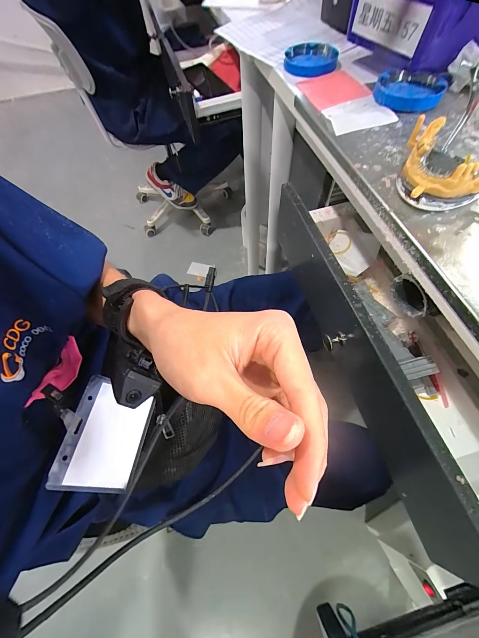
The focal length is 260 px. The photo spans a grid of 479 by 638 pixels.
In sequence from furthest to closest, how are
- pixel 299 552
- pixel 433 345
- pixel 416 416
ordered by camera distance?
pixel 299 552 → pixel 433 345 → pixel 416 416

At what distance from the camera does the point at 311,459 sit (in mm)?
108

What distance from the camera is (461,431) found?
1.034 feet

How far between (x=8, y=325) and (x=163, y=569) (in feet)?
3.073

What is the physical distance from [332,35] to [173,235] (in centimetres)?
112.3

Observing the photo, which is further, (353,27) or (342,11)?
(342,11)

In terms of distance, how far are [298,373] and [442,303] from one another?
0.589 feet

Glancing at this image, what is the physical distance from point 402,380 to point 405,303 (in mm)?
83

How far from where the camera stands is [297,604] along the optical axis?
0.761 m

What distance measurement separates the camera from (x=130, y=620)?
73.3cm

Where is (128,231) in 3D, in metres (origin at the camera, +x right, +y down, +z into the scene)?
(-0.616, -0.483, 1.456)

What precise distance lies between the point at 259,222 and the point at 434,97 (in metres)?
0.694

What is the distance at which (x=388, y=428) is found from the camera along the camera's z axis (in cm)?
52.6

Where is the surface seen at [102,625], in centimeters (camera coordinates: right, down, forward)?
(-37.2, 83.7, 71.6)

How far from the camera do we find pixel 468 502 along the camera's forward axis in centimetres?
21.5

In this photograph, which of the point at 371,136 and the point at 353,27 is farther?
the point at 353,27

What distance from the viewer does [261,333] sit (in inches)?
5.58

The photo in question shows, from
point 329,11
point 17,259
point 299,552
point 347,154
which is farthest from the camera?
point 299,552

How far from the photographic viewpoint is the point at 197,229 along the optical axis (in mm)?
1431

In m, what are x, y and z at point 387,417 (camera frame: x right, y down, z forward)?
(0.298, 0.199, 0.531)

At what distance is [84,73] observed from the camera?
0.803 meters

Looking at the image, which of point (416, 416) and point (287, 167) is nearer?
point (416, 416)

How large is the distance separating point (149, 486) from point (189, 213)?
1.320 m
